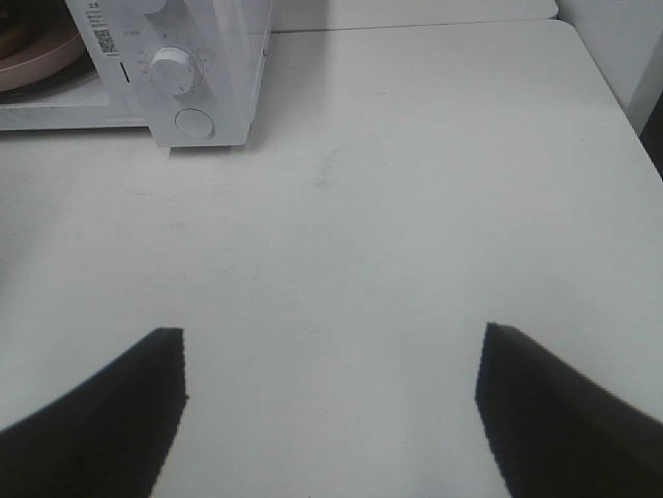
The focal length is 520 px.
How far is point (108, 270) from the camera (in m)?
0.448
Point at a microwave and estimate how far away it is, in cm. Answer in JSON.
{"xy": [222, 61], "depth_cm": 44.9}
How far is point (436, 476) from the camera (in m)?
0.323
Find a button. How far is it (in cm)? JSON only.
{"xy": [193, 125], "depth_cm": 50.2}
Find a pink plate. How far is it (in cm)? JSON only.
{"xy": [42, 53], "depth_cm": 56.8}
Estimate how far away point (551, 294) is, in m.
0.404
